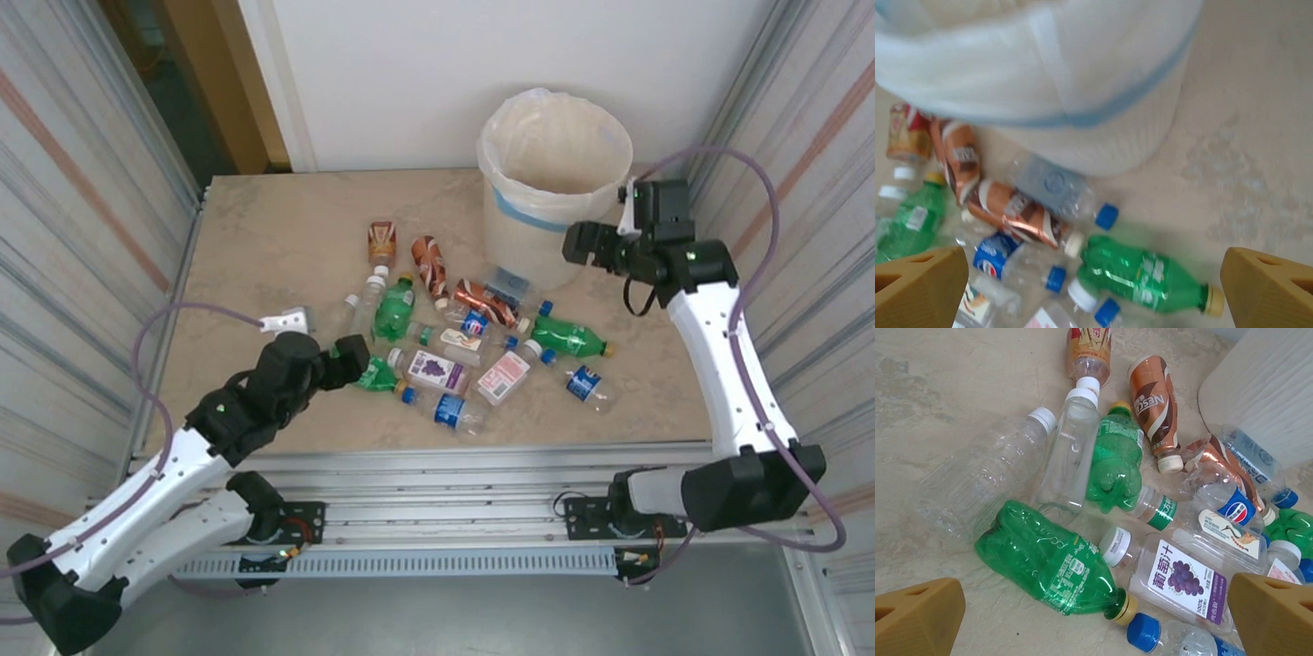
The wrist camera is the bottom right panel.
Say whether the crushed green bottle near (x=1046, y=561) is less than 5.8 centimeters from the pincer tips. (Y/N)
N
